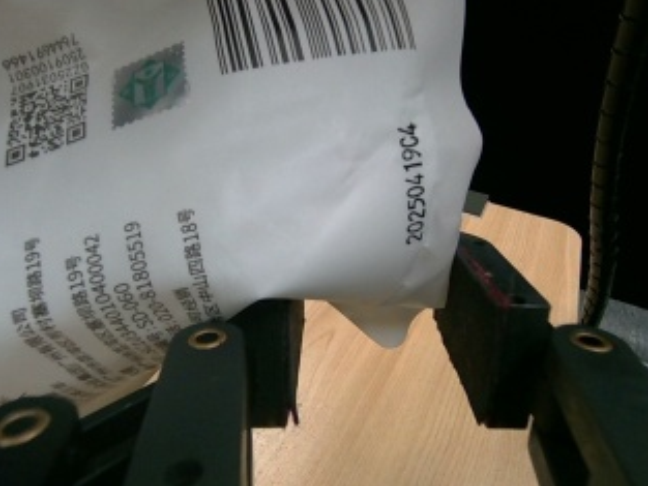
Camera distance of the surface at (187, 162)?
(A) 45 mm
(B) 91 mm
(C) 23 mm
(B)
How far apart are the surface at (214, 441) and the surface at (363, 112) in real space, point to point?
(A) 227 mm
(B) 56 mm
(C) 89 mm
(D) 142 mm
(B)
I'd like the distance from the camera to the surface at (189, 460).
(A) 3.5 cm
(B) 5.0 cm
(B)
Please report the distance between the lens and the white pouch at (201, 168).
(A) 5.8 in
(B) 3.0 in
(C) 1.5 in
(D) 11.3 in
(B)
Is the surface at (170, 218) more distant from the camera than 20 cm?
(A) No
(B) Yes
(A)
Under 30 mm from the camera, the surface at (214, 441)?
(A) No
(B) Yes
(A)
